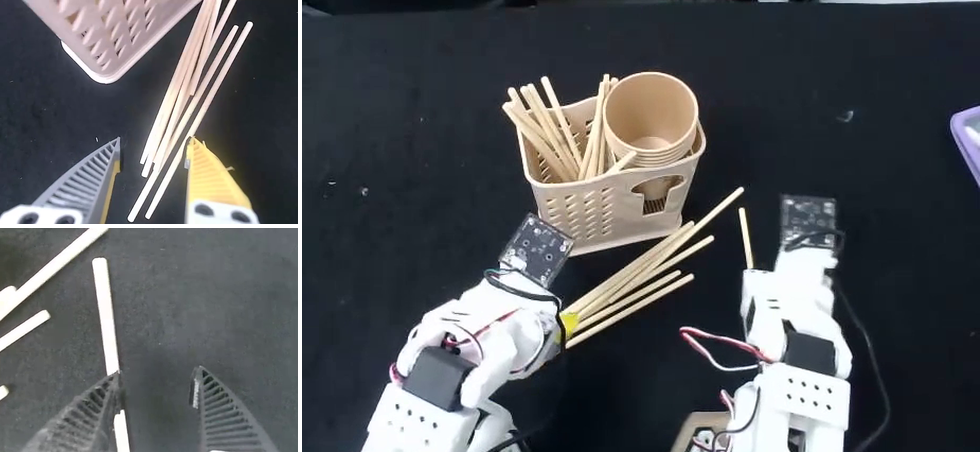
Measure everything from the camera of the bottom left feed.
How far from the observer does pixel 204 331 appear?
0.17 meters

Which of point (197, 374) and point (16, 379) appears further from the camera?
point (16, 379)

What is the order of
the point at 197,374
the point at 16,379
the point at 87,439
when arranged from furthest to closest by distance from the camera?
the point at 16,379 > the point at 197,374 > the point at 87,439

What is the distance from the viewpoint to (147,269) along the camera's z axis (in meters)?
0.17

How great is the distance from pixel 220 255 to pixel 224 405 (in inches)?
4.37

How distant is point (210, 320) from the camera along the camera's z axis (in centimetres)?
17.1

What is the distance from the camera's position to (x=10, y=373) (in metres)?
0.15

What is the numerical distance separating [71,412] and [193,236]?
0.14 m

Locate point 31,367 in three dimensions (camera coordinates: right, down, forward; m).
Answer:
(-0.069, 0.016, 0.157)

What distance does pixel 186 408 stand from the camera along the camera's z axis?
16.0 cm

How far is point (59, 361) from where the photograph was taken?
15.8 centimetres

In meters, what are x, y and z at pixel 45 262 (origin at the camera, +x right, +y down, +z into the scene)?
(-0.065, -0.048, 0.170)

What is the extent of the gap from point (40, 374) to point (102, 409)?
0.224 ft

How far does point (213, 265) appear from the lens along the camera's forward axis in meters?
0.18

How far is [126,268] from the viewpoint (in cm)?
17.3

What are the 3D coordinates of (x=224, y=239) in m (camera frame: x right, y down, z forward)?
(0.050, -0.067, 0.182)

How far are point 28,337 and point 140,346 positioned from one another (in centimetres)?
6.7

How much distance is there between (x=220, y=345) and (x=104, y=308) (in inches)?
2.95

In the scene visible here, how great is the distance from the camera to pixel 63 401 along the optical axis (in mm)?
154

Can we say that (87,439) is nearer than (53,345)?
Yes

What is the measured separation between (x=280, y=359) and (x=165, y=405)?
7.7cm

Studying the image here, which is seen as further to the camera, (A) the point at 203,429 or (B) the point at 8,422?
(B) the point at 8,422

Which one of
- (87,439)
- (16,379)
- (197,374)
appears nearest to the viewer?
(87,439)
